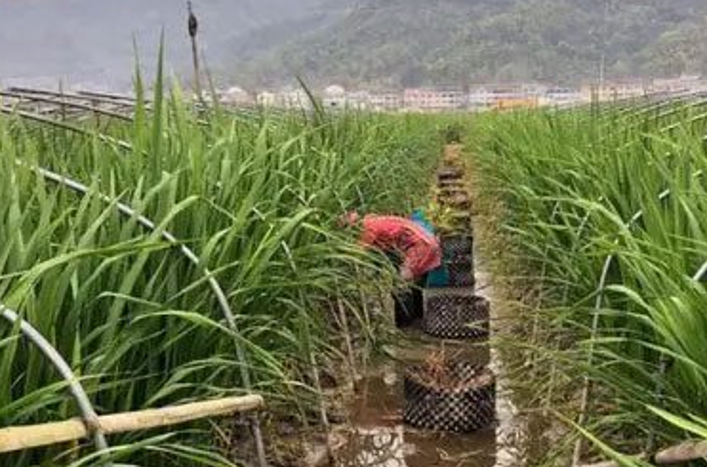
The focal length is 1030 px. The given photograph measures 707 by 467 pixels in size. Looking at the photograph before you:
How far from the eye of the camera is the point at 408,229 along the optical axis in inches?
245

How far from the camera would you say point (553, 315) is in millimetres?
3687

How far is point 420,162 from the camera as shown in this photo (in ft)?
42.0

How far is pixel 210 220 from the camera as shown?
3.16 meters

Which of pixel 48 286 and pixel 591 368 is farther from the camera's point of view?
pixel 591 368

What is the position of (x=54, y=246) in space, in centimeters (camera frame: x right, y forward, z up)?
(-72, 253, -3)

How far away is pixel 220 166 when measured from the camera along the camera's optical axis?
355 cm

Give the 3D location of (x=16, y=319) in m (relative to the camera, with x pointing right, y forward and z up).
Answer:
(-0.57, 1.78, -0.15)

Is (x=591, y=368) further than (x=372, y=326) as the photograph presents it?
No

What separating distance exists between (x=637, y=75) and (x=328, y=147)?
2376 inches

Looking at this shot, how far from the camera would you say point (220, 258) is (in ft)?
9.37

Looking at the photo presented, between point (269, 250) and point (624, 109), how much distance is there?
6002mm

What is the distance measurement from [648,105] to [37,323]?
7.06 metres

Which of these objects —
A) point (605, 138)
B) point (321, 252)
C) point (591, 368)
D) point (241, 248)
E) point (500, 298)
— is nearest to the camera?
point (591, 368)

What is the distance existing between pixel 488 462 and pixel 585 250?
1.20 metres

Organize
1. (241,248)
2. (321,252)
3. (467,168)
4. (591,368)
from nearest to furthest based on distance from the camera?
1. (591,368)
2. (241,248)
3. (321,252)
4. (467,168)

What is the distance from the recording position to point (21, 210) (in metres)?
2.50

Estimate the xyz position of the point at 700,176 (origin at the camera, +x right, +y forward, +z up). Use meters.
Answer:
(1.18, 3.46, 0.19)

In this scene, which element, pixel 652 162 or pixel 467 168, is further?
pixel 467 168

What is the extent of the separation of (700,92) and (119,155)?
7.80 metres

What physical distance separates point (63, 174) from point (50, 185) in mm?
355

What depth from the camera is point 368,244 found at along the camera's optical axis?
4.59 meters

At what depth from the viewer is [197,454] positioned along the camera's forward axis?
236 cm
